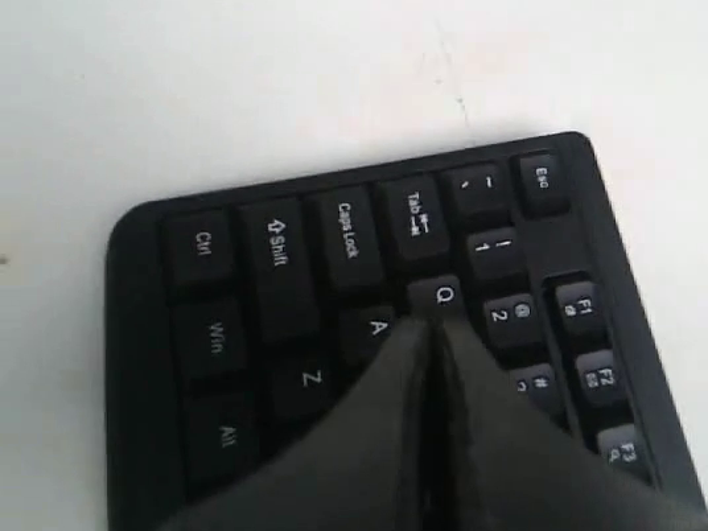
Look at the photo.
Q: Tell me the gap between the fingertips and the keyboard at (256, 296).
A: 68 millimetres
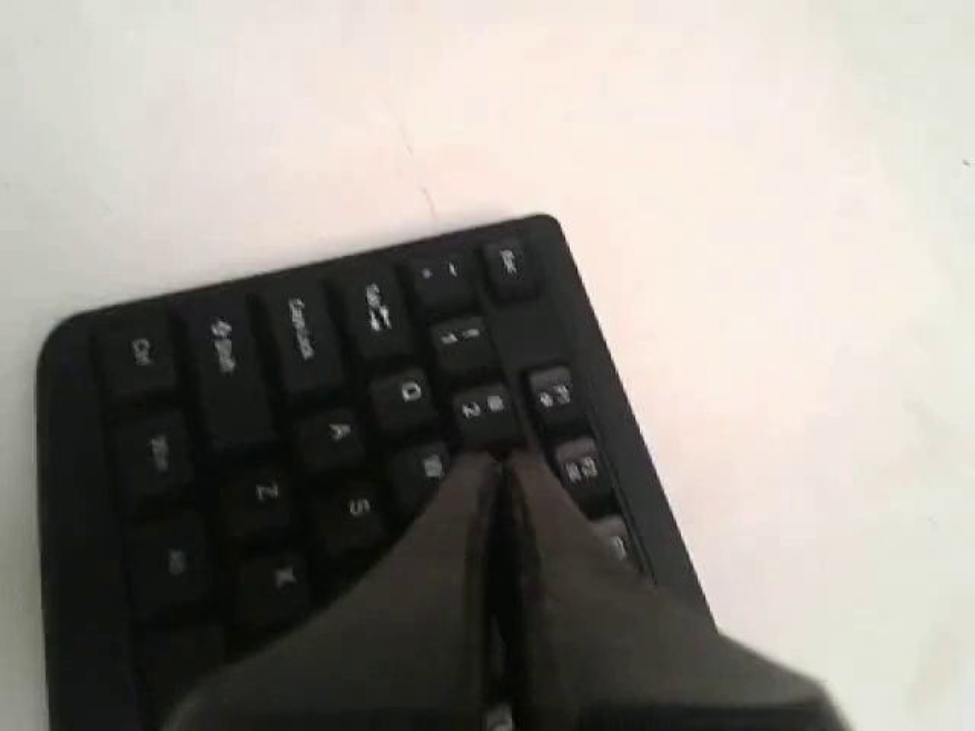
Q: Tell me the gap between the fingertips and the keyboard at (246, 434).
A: 83 millimetres
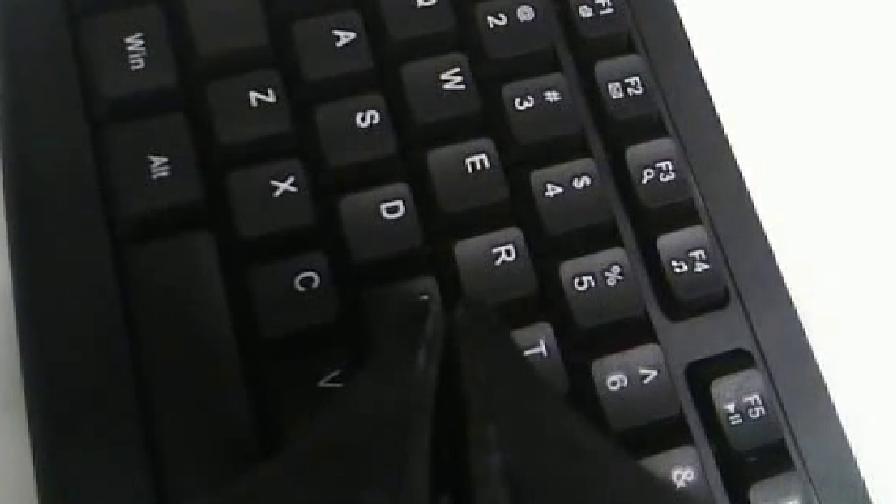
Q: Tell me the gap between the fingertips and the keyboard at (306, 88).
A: 69 millimetres
